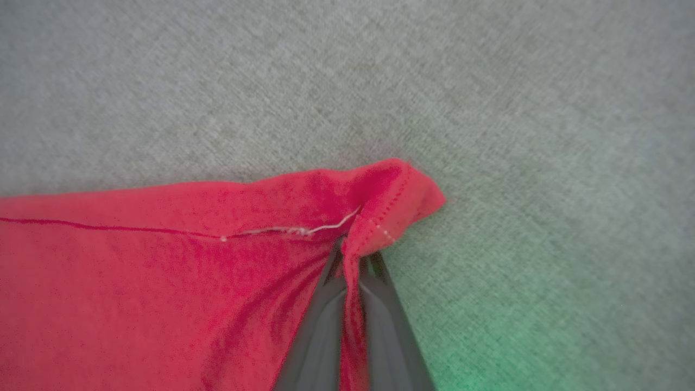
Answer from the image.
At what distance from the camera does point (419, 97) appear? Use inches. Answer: Around 2.9 inches
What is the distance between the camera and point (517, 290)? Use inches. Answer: Around 2.7 inches
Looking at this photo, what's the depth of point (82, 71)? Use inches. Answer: Around 3.7 inches
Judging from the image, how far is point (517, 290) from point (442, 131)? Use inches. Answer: Around 1.8 inches
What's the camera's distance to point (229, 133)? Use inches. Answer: Around 3.3 inches
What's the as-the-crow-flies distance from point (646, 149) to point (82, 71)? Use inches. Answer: Around 7.1 inches
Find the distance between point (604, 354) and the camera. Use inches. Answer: Around 2.5 inches
